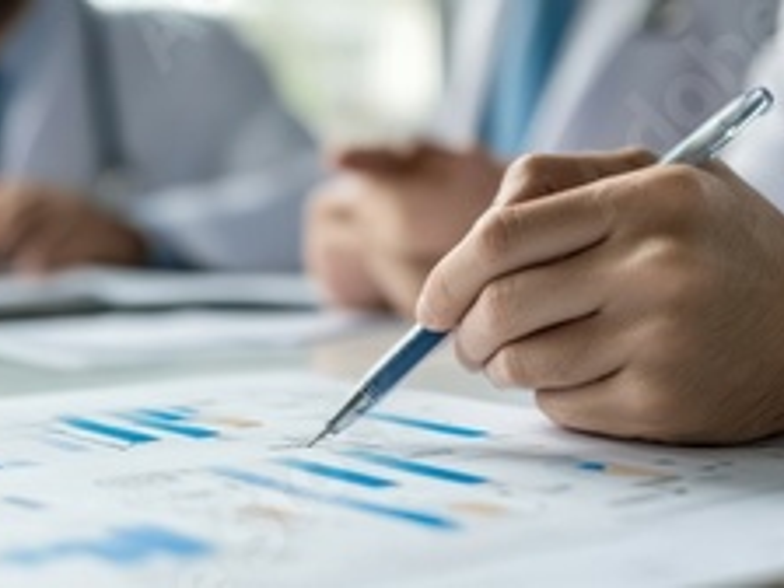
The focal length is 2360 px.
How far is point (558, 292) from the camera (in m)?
0.54
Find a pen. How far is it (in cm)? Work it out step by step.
Pixel: (428, 337)
Edges: (306, 442), (771, 92)
Size in the image = √((771 − 306)² + (442 − 92)²) = 582 px
True size ≈ 14.0 cm
Depth = focal length × true size ÷ size in the image = 2360 × 14.0 ÷ 582 = 56.8 cm
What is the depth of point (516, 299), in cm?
54.0
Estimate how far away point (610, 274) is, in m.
0.54
